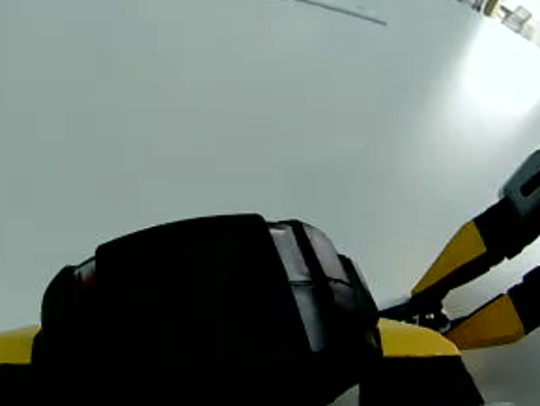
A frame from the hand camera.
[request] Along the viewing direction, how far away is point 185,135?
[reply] 20.9 centimeters
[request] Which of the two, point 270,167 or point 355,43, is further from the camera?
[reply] point 355,43
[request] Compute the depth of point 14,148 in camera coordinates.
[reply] 15.9 centimeters
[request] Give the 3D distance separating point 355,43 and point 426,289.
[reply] 28.5 centimeters
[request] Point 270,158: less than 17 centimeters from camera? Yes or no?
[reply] no
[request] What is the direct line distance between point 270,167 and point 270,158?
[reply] 0.7 centimeters
